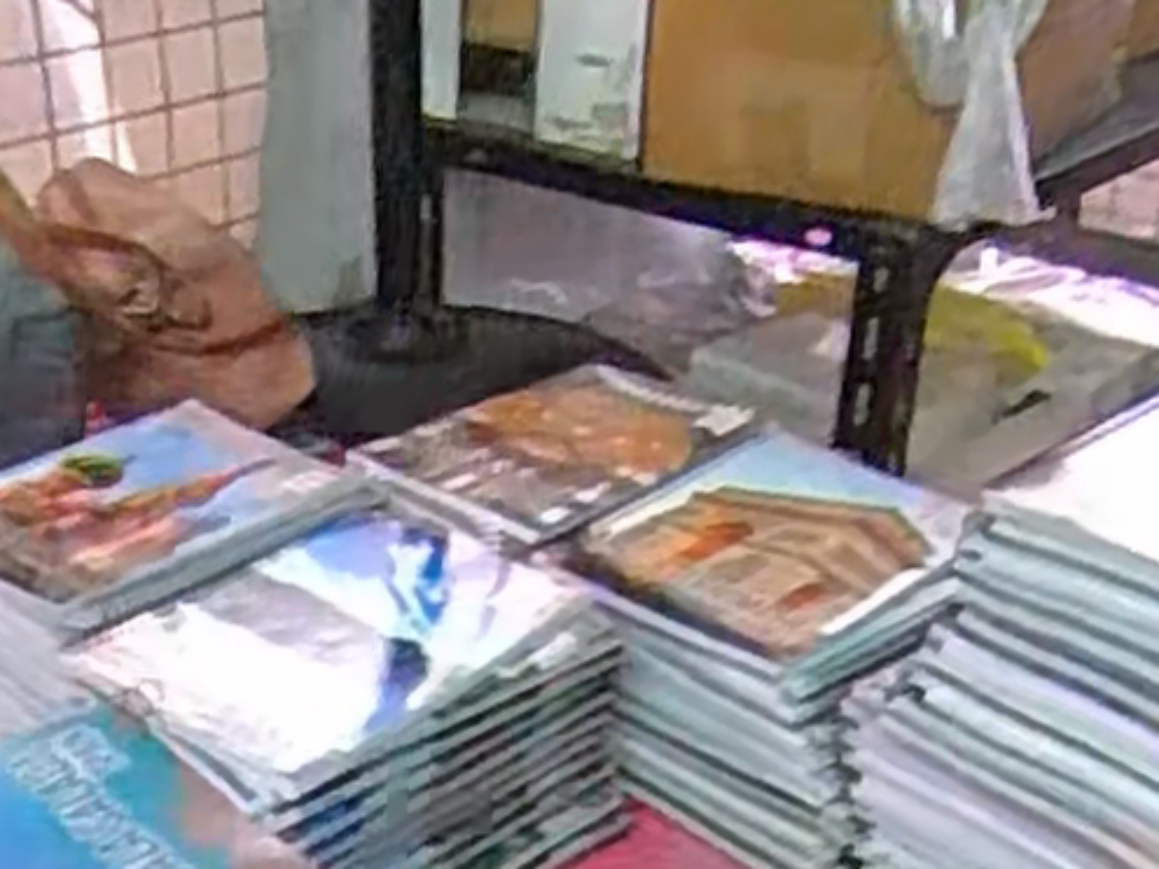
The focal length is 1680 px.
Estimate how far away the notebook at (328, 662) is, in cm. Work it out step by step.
Edges: (73, 665), (584, 601)
Actual span ≈ 23.4 cm
Span in the image = sqrt((584 - 73)^2 + (665 - 601)^2) = 515 px
Distance from the camera = focal length * actual span / span in the image = 1680 * 23.4 / 515 = 76.3 cm
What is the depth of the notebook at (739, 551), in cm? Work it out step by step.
Edges: (635, 506), (923, 634)
Actual span ≈ 15.6 cm
Span in the image = sqrt((923 - 635)^2 + (634 - 506)^2) = 315 px
Distance from the camera = focal length * actual span / span in the image = 1680 * 15.6 / 315 = 83.2 cm
